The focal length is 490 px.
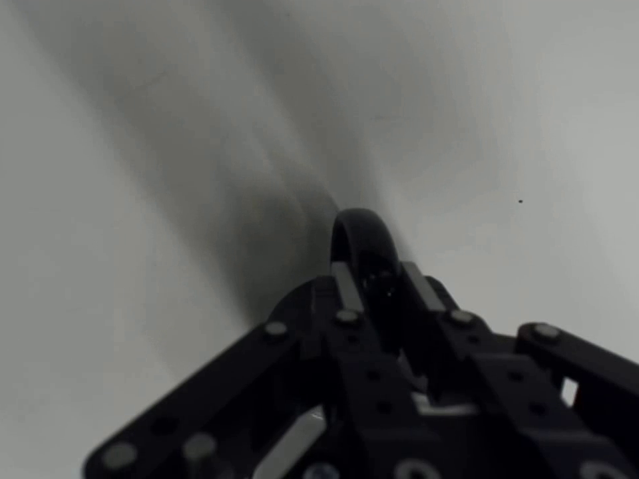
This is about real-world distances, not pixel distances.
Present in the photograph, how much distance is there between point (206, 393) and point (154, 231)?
15.1 cm

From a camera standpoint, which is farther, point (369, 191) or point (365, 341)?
point (369, 191)

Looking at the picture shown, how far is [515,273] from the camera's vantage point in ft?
0.783

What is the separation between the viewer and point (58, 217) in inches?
9.08

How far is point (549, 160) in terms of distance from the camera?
222 mm

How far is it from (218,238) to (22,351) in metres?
0.129

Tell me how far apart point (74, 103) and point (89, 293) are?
0.094 meters

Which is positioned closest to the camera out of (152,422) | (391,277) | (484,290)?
(152,422)

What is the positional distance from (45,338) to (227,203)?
126mm

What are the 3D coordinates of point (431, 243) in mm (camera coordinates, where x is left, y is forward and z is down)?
(-52, 235, 2)

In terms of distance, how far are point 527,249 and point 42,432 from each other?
0.914 ft

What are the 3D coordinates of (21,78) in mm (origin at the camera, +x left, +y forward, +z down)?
(134, 211, -73)

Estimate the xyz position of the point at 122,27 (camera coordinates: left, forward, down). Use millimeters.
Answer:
(85, 205, -91)

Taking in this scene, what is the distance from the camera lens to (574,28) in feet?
0.672

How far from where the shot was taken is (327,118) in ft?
0.710

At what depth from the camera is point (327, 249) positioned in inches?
9.30

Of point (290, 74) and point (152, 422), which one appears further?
point (290, 74)

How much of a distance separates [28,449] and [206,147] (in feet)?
0.686

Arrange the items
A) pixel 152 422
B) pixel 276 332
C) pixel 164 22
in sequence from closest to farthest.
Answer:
1. pixel 152 422
2. pixel 276 332
3. pixel 164 22

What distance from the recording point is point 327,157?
0.222 metres

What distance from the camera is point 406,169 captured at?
8.80 inches

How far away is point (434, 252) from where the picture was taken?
0.236 m

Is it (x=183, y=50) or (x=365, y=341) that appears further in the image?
(x=183, y=50)
